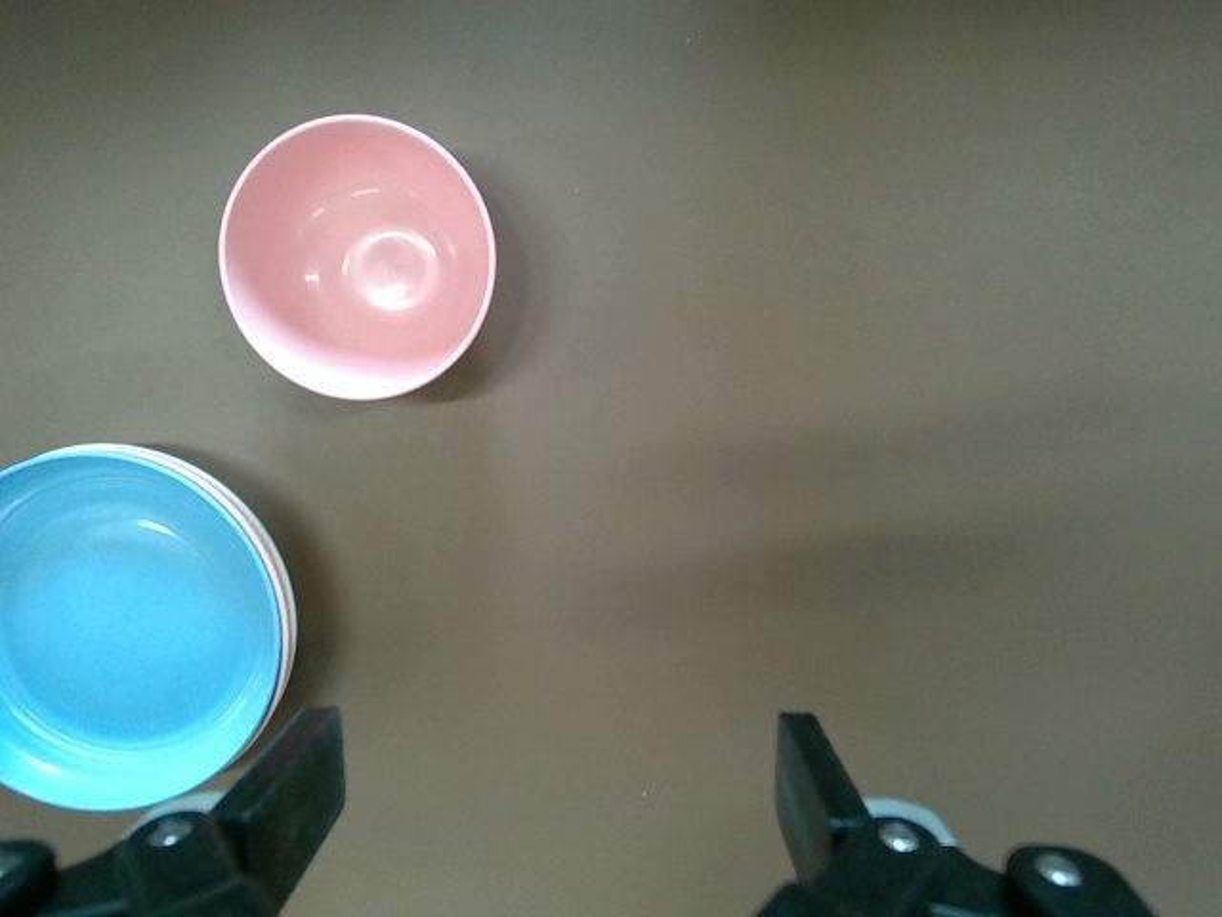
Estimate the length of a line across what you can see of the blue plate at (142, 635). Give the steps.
Actual size ≈ 19.2 cm
Edge pixels: (141, 459), (141, 805)
Size in the image = 805 - 459 = 346 px
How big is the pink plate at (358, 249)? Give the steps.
Actual size ≈ 13.6 cm
Edge pixels: (357, 115), (357, 398)
Size in the image = 398 - 115 = 283 px
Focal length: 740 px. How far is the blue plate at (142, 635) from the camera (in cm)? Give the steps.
Distance = focal length × actual size / size in the image = 740 × 19.2 / 346 = 41.1 cm
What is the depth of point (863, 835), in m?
0.10
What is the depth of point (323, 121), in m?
0.35
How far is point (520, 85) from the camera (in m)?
0.40
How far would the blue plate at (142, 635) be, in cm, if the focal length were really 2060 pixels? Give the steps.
Distance = focal length × actual size / size in the image = 2060 × 19.2 / 346 = 114.3 cm
